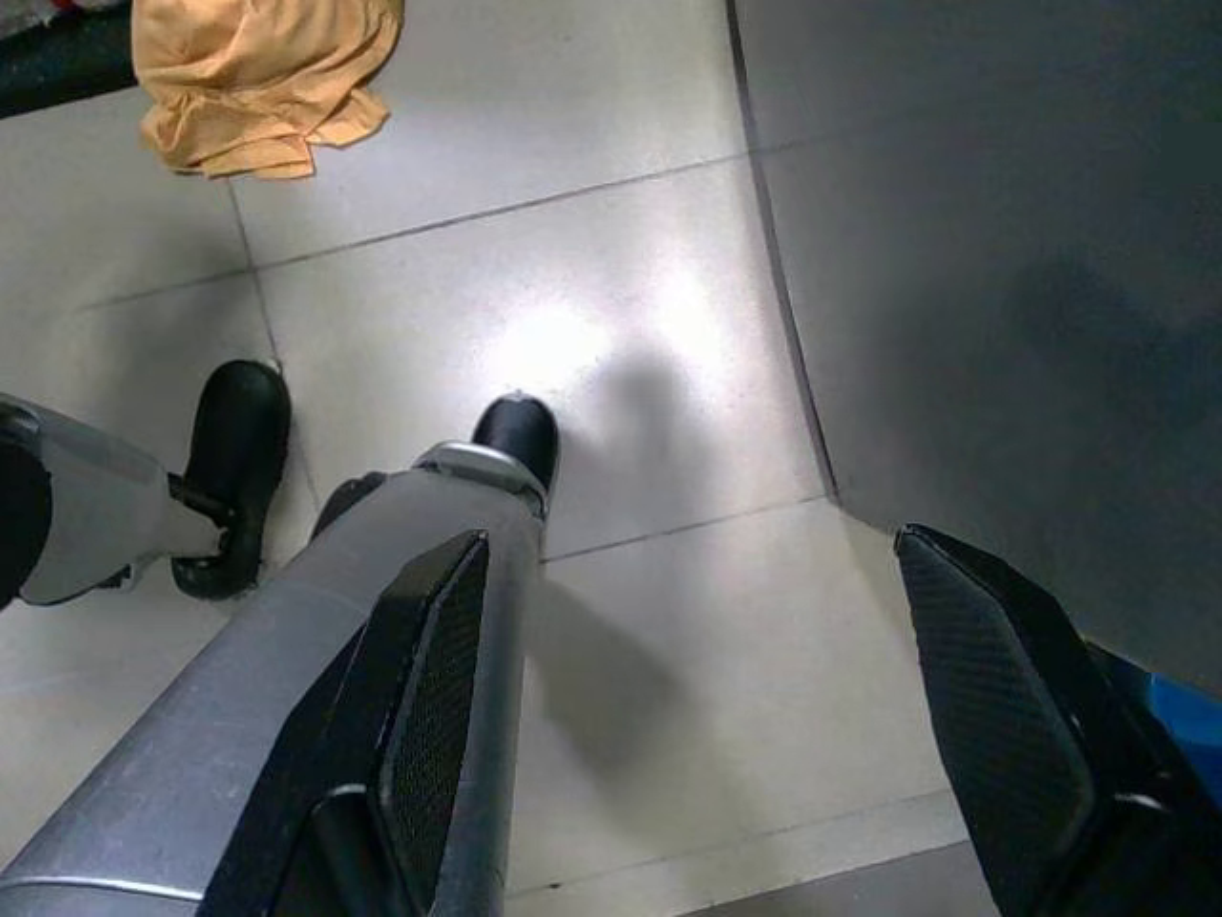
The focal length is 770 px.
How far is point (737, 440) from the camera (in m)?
0.636
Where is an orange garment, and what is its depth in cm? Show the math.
Location: (252, 81)
Opposite edges: (146, 88), (365, 88)
Size in pixels = 365 - 146 = 219 px
True size ≈ 15.3 cm
Distance from the camera = focal length × true size / size in pixels = 770 × 15.3 / 219 = 53.8 cm
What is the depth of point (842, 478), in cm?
61.1
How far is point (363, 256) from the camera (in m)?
0.615
